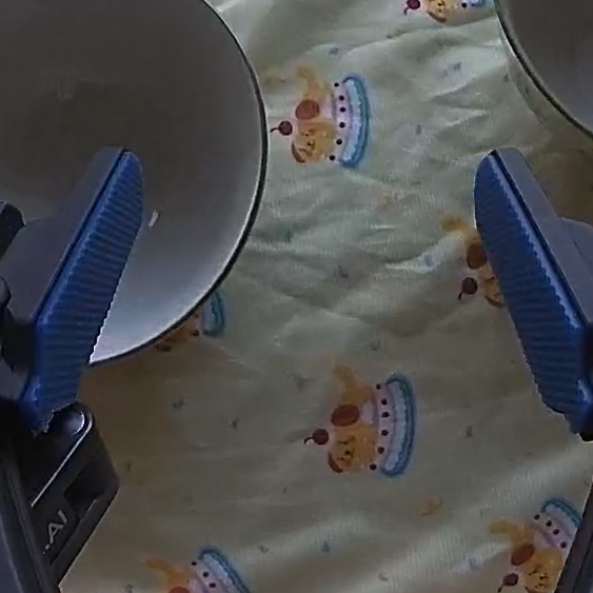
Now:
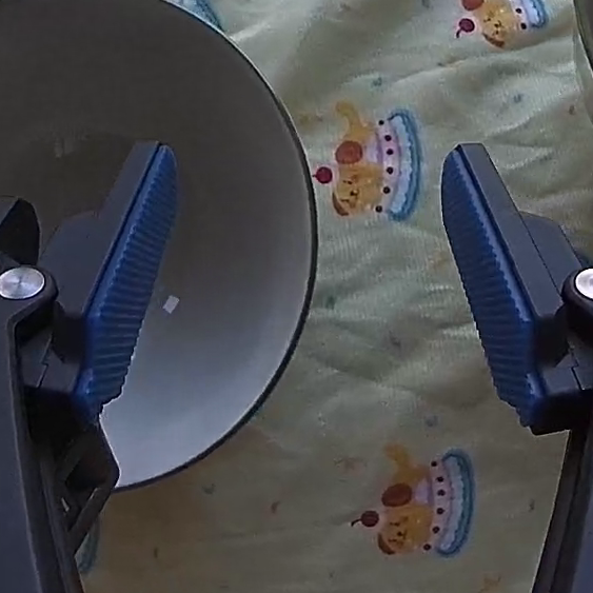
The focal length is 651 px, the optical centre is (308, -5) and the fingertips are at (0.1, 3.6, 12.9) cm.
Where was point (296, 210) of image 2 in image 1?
[251, 162]
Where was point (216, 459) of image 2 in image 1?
[184, 376]
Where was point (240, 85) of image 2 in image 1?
[218, 51]
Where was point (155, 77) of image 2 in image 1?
[143, 32]
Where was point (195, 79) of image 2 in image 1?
[179, 44]
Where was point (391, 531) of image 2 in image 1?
[339, 449]
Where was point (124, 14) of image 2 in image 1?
out of view
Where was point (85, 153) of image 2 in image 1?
[83, 103]
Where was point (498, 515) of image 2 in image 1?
[439, 440]
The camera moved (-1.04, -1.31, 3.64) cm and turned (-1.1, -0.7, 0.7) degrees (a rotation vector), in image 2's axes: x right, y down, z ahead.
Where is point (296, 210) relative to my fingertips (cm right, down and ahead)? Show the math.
In image 1: (251, 162)
Lens distortion: too large to triangulate
Estimated depth ≈ 13.5 cm
Right of the camera = (x − centre x) × depth ÷ focal length = (296 − 308) × 13.5 ÷ 651 = -0.2 cm
Down from the camera = (y − centre y) × depth ÷ focal length = (210 − (-5)) × 13.5 ÷ 651 = 4.5 cm
Offset = (right, down, depth) − fingertips = (-0.2, 4.5, 13.5) − (0.1, 3.6, 12.9) = (-0.3, 0.9, 0.6) cm
Between the fingers? maybe
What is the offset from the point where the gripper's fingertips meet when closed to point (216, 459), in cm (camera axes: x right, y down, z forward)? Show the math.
In image 1: (184, 376)
Lens distortion: too large to triangulate
Estimated depth ≈ 15.8 cm
Right of the camera ≈ -2.8 cm
Down from the camera ≈ 14.0 cm
Offset = (right, down, depth) − fingertips = (-2.8, 14.0, 15.8) − (0.1, 3.6, 12.9) = (-2.9, 10.4, 2.9) cm
Between the fingers? no
